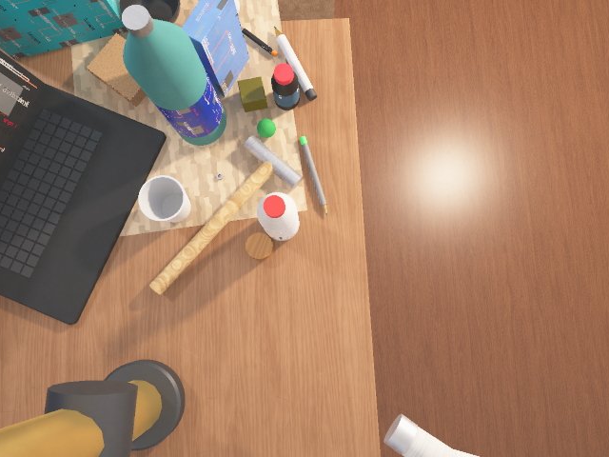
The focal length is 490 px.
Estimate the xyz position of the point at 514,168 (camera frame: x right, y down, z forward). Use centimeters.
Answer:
(76.8, -22.1, 175.6)

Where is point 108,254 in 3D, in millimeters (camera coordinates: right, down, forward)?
(-319, 43, 810)

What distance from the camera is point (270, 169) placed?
2.665 ft

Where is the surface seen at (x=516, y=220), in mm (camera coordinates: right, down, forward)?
(763, -29, 1727)

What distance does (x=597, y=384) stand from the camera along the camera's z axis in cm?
163.7

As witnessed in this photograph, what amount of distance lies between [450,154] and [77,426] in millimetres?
1541

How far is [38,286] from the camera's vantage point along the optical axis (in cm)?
80.3

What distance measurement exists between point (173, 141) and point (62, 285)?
295 mm

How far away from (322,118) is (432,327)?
1072 mm

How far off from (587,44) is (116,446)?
2038 millimetres

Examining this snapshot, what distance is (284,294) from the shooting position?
2.638 ft

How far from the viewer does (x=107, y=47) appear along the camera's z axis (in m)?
0.844

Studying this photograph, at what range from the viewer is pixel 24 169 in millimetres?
832

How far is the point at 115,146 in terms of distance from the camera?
2.741ft

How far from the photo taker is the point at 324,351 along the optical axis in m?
0.789

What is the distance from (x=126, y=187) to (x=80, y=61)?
0.248 metres

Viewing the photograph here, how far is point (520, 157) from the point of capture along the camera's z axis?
176.1 centimetres

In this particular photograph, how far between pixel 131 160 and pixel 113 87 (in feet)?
0.416
